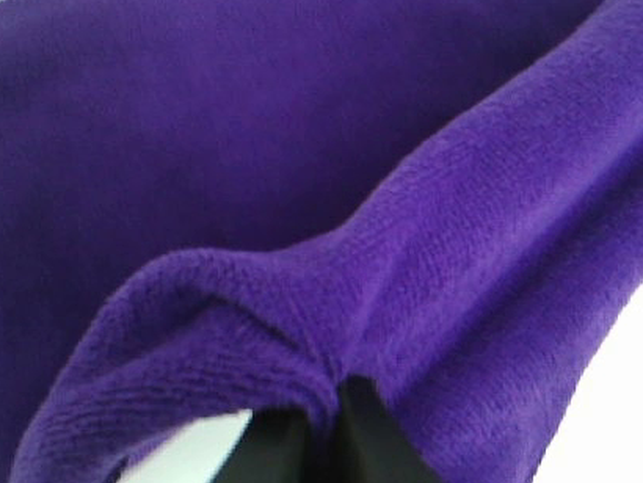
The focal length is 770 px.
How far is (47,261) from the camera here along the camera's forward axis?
0.700 ft

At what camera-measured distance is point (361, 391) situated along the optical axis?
11.1cm

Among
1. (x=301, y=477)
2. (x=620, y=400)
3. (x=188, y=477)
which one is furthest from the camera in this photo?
(x=620, y=400)

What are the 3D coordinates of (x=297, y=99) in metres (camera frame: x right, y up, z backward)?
(-0.007, 0.044, -0.237)

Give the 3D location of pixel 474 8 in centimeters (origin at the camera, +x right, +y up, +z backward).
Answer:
(5.0, 7.7, -25.5)

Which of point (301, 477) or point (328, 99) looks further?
point (328, 99)

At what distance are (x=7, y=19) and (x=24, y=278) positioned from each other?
0.260ft

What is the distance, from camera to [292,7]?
0.245 metres

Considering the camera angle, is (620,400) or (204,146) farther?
(620,400)

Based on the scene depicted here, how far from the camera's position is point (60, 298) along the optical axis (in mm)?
211

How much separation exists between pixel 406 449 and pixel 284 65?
16.7 cm

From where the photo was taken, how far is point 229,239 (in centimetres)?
22.1

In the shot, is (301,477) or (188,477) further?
(188,477)

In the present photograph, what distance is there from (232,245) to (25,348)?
0.202 feet

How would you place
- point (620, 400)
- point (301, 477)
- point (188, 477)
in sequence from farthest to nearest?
1. point (620, 400)
2. point (188, 477)
3. point (301, 477)

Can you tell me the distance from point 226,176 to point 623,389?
0.504 feet

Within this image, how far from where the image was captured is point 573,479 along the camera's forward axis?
25.4 centimetres

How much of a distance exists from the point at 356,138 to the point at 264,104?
0.030m

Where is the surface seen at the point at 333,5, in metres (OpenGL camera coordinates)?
(0.004, 0.076, -0.248)

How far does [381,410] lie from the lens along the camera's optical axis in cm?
10.5

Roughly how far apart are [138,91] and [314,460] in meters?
0.152

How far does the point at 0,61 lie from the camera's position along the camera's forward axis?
0.225m

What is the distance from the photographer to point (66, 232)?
0.216 meters
